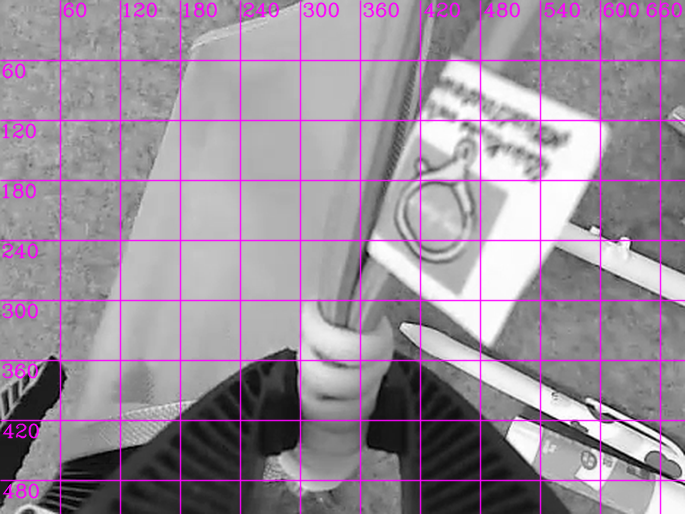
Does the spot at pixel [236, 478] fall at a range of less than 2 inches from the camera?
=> Nope.
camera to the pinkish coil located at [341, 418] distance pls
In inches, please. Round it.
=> It's about 5 inches away.
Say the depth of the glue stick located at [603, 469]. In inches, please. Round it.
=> It's roughly 10 inches from the lens.
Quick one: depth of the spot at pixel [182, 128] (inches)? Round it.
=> I'd estimate 14 inches.
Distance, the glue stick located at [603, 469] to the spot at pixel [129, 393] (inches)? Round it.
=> Roughly 9 inches.
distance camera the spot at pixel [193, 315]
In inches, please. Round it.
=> Depth: 13 inches.
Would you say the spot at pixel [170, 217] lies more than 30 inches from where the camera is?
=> Nope.
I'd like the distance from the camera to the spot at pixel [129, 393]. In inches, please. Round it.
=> Around 13 inches.
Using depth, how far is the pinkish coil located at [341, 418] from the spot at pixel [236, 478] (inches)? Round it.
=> About 1 inch apart.
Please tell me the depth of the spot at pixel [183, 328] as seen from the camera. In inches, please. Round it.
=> Estimated at 13 inches.
